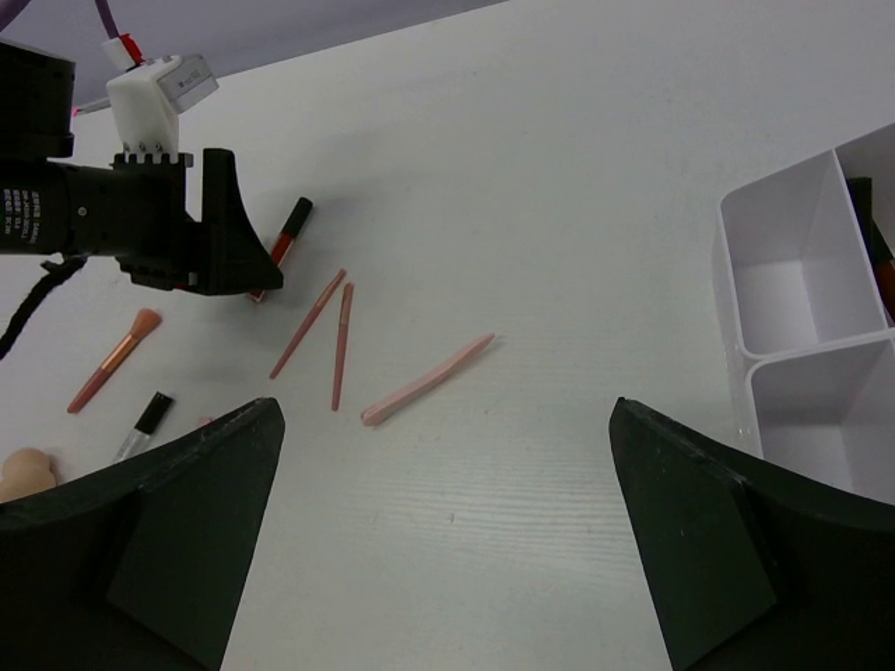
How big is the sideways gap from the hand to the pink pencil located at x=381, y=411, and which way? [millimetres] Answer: Left 42 mm
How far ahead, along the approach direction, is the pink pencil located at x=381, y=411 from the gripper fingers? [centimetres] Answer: About 12.2 cm
